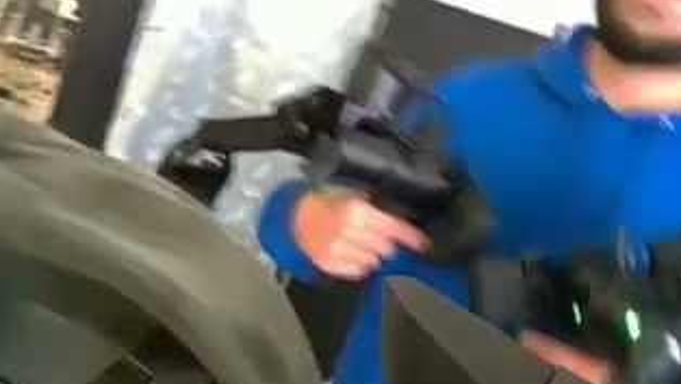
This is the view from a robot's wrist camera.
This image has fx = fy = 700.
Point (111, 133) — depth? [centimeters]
265.1

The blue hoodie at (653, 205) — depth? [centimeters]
71.3

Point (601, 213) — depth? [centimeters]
72.3

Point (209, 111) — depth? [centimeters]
258.1

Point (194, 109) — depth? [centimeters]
259.0

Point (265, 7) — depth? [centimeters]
247.6

